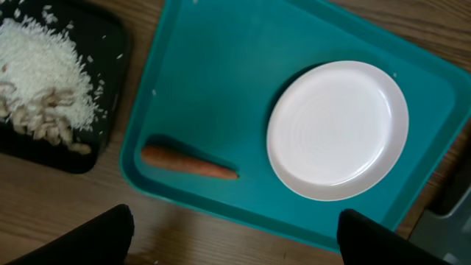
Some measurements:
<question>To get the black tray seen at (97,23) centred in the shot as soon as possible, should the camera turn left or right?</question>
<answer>Left</answer>
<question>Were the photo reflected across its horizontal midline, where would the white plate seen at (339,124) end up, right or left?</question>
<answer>Right</answer>
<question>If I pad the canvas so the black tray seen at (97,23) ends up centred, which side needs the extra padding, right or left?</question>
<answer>Left</answer>
